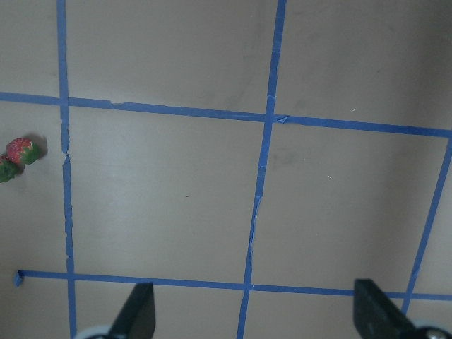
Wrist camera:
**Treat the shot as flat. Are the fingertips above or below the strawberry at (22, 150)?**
below

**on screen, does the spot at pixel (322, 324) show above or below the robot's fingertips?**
below

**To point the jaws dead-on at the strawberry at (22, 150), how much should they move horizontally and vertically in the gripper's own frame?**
left by 9.7 in; up by 2.3 in

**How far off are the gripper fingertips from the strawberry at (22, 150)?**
13.1 in

